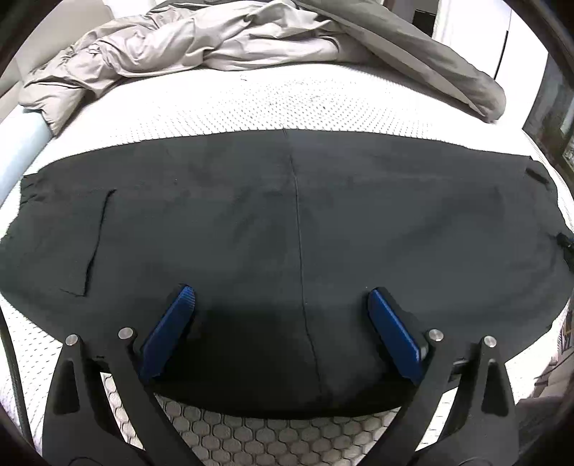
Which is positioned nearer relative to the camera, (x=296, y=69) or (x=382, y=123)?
(x=382, y=123)

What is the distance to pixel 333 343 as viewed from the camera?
0.350 ft

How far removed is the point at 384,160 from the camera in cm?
19.8

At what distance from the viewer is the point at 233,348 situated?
105 mm

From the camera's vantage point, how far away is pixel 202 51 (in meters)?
0.381

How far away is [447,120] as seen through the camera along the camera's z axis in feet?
1.155

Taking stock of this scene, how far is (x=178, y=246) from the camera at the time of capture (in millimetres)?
139

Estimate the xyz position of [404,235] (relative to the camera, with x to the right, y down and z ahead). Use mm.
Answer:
(93, 5, 148)

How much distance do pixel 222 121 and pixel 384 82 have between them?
440mm

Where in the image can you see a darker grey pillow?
(448, 61)

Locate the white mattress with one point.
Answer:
(287, 104)

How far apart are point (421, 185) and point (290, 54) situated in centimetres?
46.1

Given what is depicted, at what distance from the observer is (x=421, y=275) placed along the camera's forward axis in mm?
130

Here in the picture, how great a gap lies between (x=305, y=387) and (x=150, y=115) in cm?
40.4

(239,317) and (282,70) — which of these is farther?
(282,70)

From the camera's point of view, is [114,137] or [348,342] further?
[114,137]

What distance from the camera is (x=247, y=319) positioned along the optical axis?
0.115 meters

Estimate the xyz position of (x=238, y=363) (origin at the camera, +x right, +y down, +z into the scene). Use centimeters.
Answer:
(-2.3, 7.0, 10.0)

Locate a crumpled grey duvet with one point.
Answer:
[187,39]

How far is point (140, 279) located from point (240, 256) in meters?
0.072
